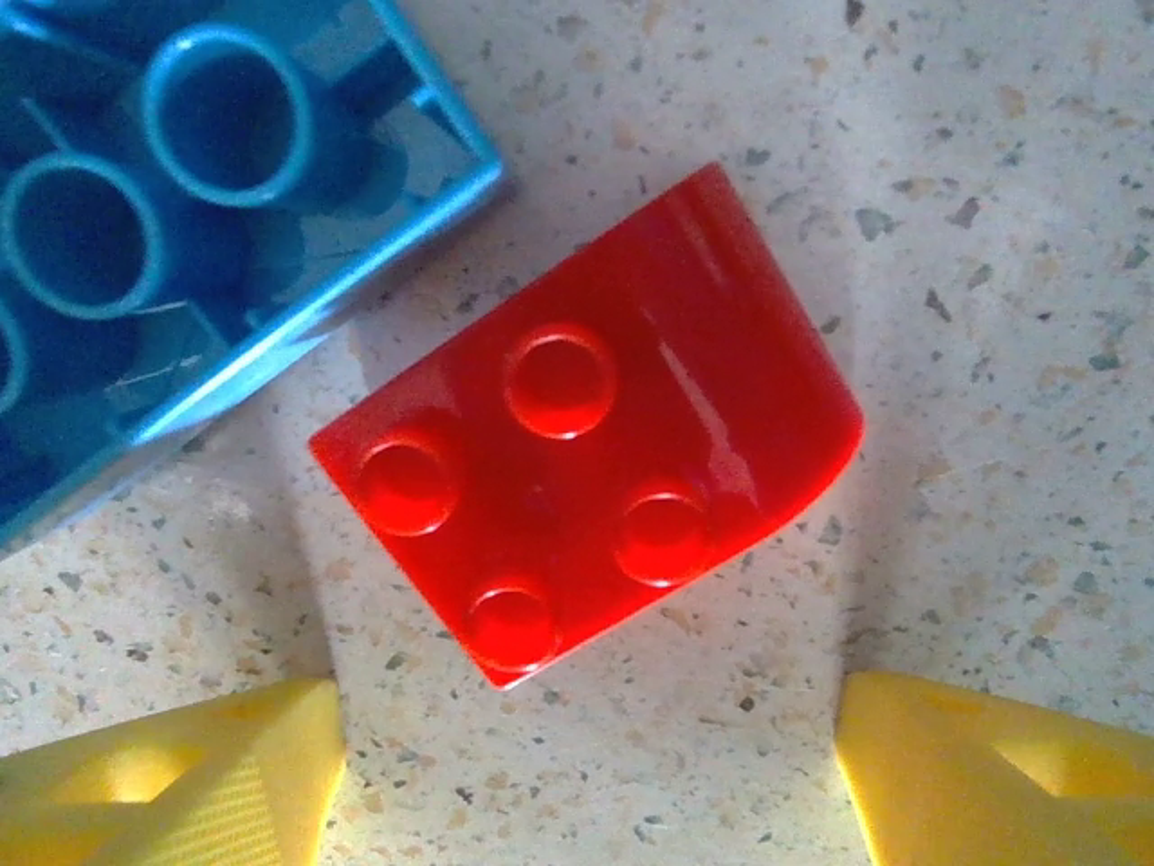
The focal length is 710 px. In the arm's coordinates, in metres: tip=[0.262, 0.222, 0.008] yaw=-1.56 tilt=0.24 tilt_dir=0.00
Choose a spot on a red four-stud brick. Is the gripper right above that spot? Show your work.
Red four-stud brick: at (586, 479)
Spot straight below the gripper: (590, 702)
Error right in the image ≈ -0.001 m
Error up in the image ≈ 0.037 m
Image right, in the arm's axes = (cos(yaw), sin(yaw)) = (cos(-1.56), sin(-1.56)) = (0.011, -1.000)
Image up, in the arm's axes = (-sin(yaw), cos(yaw)) = (1.000, 0.011)
Move = error right * image right + error up * image up = -0.001 * (0.011, -1.000) + 0.037 * (1.000, 0.011) = (0.037, 0.001) m
New position = tip + move = (0.262, 0.222) + (0.037, 0.001) = (0.299, 0.223) m
Length of the move = sqrt(0.037^2 + 0.001^2) = 0.037 m
Lined up (within 0.02 m)? 0.037 >= 0.02, so no
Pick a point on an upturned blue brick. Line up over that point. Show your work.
Upturned blue brick: at (181, 199)
Spot straight below the gripper: (590, 702)
Error right in the image ≈ -0.035 m
Error up in the image ≈ 0.061 m
Image right, in the arm's axes = (cos(yaw), sin(yaw)) = (cos(-1.56), sin(-1.56)) = (0.011, -1.000)
Image up, in the arm's axes = (-sin(yaw), cos(yaw)) = (1.000, 0.011)
Move = error right * image right + error up * image up = -0.035 * (0.011, -1.000) + 0.061 * (1.000, 0.011) = (0.061, 0.036) m
New position = tip + move = (0.262, 0.222) + (0.061, 0.036) = (0.323, 0.258) m
Length of the move = sqrt(0.061^2 + 0.036^2) = 0.071 m
Already lined up (within 0.02 m)? 0.071 >= 0.02, so no
